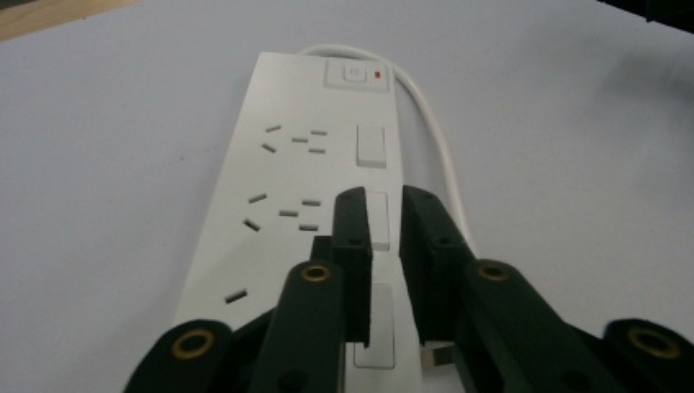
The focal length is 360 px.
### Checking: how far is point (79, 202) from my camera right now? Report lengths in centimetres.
The depth is 17.4cm.

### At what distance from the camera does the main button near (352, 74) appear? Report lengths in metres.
It's 0.210m away.

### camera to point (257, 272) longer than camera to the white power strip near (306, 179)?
no

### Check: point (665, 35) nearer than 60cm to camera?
yes

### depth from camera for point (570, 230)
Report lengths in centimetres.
About 18.8cm from the camera.

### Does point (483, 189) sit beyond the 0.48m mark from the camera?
no

